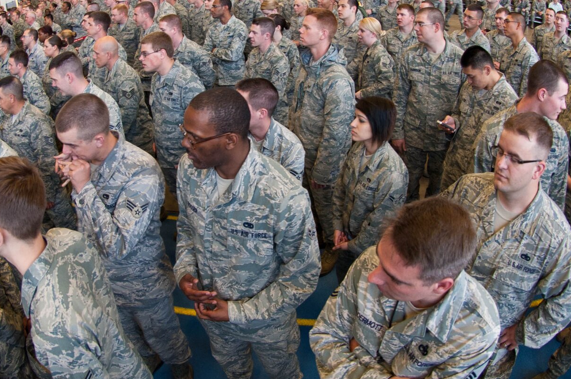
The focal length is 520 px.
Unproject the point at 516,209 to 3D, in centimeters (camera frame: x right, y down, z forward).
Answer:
(111, 9, 262)

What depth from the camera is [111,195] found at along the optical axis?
285cm

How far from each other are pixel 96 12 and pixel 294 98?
279 centimetres

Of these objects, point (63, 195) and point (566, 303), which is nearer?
point (566, 303)

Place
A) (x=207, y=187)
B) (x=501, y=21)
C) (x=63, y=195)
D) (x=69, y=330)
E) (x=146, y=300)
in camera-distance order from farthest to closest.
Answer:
(x=501, y=21) → (x=63, y=195) → (x=146, y=300) → (x=207, y=187) → (x=69, y=330)

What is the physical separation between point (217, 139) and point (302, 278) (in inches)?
32.2

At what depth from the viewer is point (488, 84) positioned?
414 centimetres

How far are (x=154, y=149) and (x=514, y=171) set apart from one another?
14.2 ft

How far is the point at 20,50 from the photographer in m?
5.96

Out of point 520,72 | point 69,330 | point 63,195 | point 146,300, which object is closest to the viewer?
point 69,330

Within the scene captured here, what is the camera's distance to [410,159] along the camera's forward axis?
5306 mm

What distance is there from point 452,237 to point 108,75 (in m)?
4.37

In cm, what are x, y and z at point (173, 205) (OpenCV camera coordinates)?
(-126, 18, 579)

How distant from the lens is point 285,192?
2396mm

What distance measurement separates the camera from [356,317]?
6.99 feet

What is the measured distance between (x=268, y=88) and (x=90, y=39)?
15.1 ft

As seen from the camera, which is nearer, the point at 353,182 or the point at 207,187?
the point at 207,187

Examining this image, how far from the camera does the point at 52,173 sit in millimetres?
4857

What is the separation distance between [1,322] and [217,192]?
164 centimetres

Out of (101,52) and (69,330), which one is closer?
(69,330)

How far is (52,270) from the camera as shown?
6.66ft

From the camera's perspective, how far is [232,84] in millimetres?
6420

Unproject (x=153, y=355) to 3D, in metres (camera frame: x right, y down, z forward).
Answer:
(-0.94, 1.16, 3.68)
